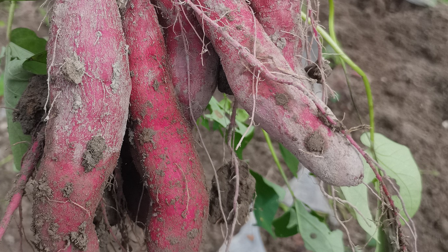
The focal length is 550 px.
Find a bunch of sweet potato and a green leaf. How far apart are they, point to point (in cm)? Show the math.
Bunch of sweet potato: pixel (168, 91), depth: about 25.1 cm
Green leaf: pixel (13, 98), depth: about 28.3 cm
Difference in the image plane: about 8.1 cm
Depth difference = 28.3 - 25.1 = 3.2 cm
Straight-line distance = sqrt(difference in the image plane^2 + depth difference^2) = sqrt(8.1^2 + 3.2^2) = 8.7 cm
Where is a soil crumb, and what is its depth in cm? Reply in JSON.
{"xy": [230, 193], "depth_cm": 26.0}
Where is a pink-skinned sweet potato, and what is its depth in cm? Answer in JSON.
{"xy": [81, 119], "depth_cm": 22.9}
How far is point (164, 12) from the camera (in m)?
0.263
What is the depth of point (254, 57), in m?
0.230
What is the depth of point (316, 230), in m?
0.312
